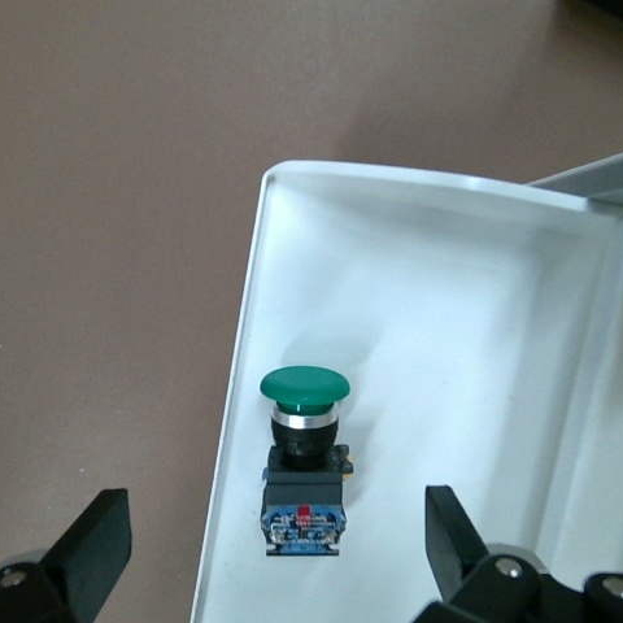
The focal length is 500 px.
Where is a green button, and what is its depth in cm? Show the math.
Pixel: (305, 390)
Edge pixels: (261, 390), (349, 390)
Apparent size = 349 - 261 = 88 px
True size: about 3.8 cm
Depth = focal length * true size / apparent size = 500 * 3.8 / 88 = 21.6 cm
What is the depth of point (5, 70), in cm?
29.7
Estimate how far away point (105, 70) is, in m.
0.298
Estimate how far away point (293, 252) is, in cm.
24.0
